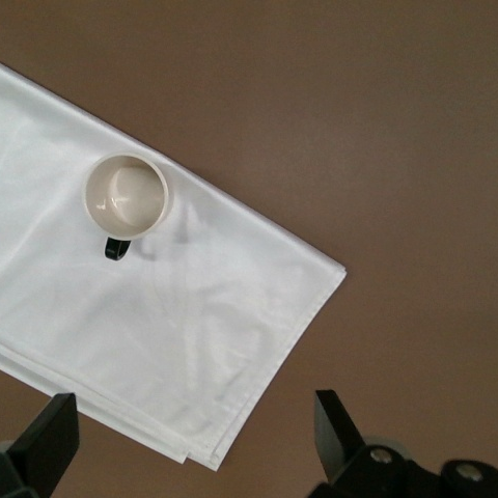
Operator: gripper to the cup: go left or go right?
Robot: left
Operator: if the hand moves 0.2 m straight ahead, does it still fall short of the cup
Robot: yes
